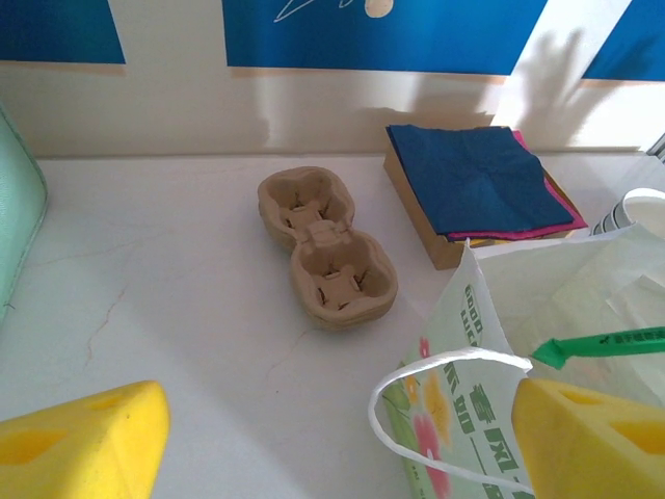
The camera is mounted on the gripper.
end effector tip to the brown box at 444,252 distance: 438 millimetres
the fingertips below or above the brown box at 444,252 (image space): below
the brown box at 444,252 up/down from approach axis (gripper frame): 152 millimetres down
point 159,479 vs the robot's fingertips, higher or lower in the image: lower
